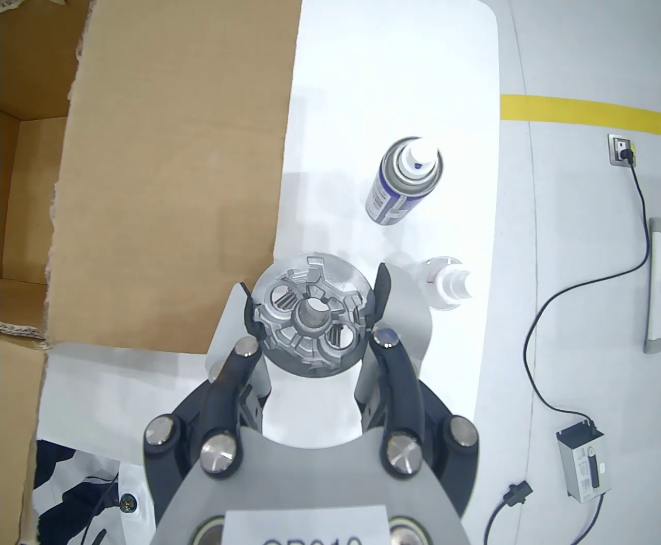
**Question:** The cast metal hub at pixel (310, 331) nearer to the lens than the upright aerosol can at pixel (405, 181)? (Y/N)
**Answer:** Y

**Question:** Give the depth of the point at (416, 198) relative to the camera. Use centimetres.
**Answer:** 17.8 cm

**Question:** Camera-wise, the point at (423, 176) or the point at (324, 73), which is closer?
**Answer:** The point at (423, 176)

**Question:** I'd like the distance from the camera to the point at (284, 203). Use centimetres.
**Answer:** 27.4 cm

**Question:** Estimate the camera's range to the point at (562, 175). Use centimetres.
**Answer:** 78.8 cm

